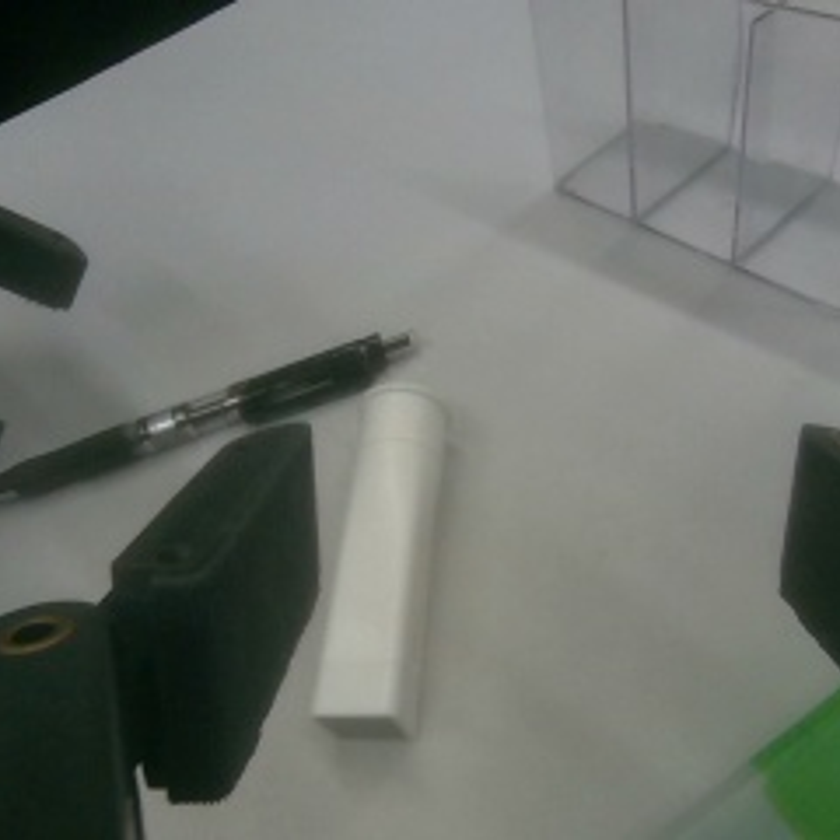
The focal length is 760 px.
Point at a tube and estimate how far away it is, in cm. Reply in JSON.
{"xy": [379, 547], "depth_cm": 18.2}
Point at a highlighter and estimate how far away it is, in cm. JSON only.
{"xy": [806, 782], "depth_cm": 14.2}
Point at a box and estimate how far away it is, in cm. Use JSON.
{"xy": [771, 145], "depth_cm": 20.8}
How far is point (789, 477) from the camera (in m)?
0.200
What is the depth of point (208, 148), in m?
0.366
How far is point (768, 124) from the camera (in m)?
0.205
